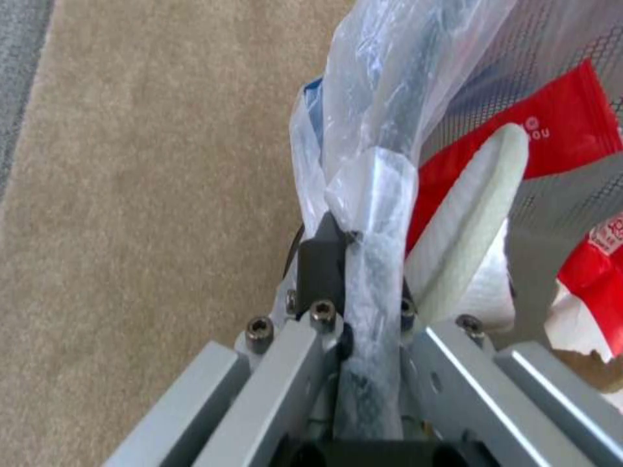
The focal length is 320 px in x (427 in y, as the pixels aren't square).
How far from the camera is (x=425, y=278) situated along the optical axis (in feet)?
0.467

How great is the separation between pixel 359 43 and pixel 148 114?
405mm

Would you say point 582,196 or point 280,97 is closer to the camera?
point 582,196

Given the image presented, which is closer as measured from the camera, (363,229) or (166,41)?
(363,229)

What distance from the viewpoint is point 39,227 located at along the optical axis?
0.394 meters

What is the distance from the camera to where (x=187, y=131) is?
45.9cm

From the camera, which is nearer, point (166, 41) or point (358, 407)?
point (358, 407)

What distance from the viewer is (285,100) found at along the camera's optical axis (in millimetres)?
494

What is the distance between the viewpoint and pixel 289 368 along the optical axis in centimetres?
8.0

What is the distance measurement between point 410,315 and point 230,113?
0.428 meters

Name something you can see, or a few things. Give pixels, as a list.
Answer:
- trash bin (405, 97)

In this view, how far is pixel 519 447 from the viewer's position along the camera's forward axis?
6.3 cm

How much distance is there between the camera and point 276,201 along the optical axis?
46.5 centimetres

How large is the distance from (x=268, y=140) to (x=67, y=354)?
0.330 metres

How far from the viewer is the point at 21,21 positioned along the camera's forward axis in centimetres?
44.9

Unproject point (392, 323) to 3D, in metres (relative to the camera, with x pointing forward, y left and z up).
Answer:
(0.104, -0.027, -0.022)

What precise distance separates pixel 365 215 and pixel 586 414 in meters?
0.070

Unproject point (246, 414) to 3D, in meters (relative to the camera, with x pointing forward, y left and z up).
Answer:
(0.068, 0.014, -0.029)
